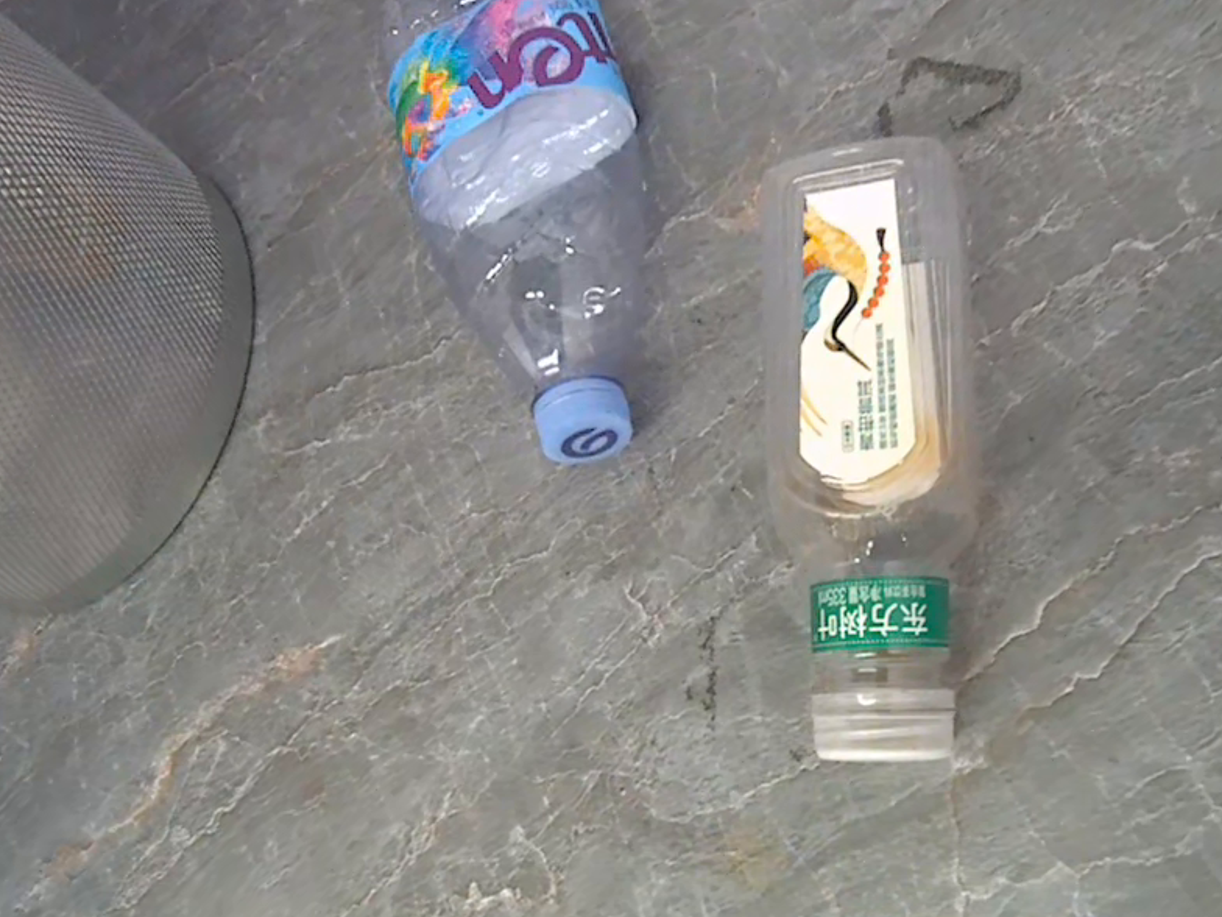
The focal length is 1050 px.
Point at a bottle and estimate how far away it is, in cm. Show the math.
Position in the image: (508, 86)
Edges: (419, 224), (642, 159)
Span in the image = sqrt((642 - 419)**2 + (224 - 159)**2) = 232 px
True span ~ 8.2 cm
Depth = focal length * true span / span in the image = 1050 * 8.2 / 232 = 37.1 cm
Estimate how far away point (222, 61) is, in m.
0.507
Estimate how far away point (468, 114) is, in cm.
36.8
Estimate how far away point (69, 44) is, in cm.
55.6
